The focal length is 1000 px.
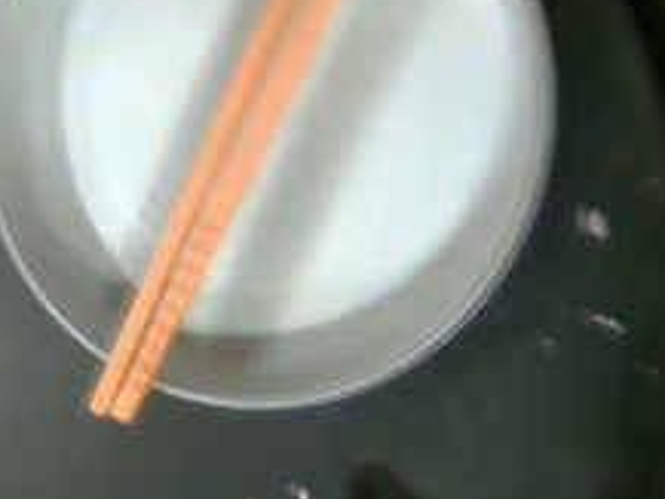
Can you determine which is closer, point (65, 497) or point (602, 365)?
point (602, 365)

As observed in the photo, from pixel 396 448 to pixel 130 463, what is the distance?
0.095 metres

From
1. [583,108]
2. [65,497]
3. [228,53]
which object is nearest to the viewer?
[583,108]

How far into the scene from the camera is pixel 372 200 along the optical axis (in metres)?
0.316

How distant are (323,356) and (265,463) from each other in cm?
4.6

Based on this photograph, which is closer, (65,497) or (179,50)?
(179,50)

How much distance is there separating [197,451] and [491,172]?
0.136m

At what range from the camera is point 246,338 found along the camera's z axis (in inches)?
13.10

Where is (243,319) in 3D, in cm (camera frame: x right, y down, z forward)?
(-3.0, 2.3, 33.3)

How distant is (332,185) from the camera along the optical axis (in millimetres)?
319

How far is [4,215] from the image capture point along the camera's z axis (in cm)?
33.8

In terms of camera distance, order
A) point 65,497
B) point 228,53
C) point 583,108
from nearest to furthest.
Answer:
1. point 583,108
2. point 228,53
3. point 65,497

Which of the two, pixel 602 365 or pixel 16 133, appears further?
pixel 16 133

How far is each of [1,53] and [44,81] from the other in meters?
0.018

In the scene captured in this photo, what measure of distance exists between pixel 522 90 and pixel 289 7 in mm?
71

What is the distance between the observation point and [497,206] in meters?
0.300

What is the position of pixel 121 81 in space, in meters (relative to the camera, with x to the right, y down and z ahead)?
(-0.073, -0.058, 0.335)

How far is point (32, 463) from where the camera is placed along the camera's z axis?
364 mm

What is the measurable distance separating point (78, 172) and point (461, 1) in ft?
0.466

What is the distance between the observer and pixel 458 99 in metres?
0.305

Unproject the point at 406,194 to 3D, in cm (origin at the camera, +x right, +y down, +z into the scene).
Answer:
(2.1, -1.7, 31.3)

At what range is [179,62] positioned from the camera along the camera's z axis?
32.9cm

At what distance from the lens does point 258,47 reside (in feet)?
0.959
